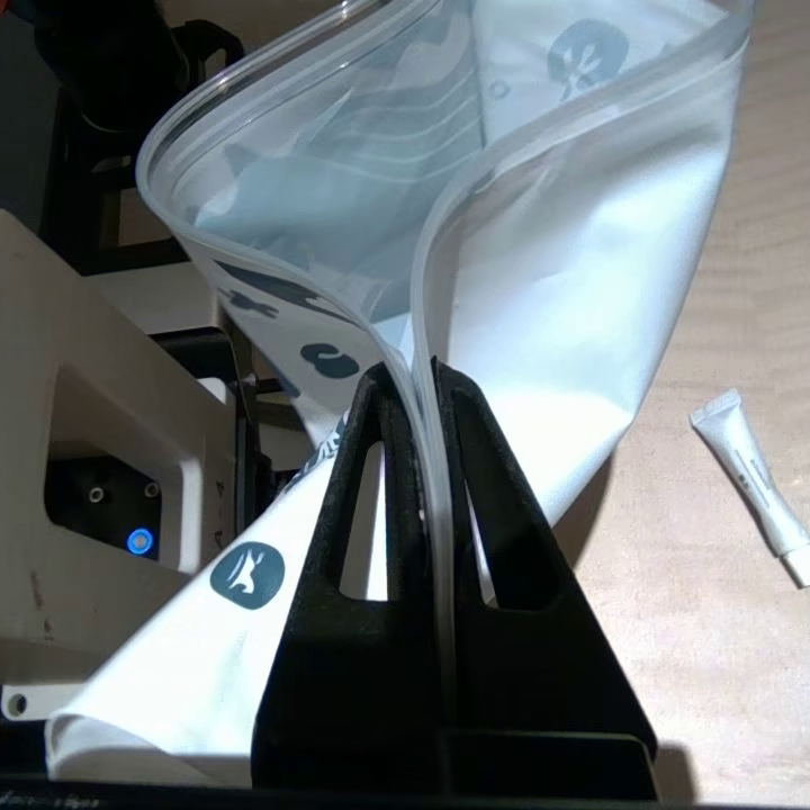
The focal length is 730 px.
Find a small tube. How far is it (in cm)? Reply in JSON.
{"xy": [718, 420], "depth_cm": 27.1}
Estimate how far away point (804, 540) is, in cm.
24.8
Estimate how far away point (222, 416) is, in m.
0.440
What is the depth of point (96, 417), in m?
0.321
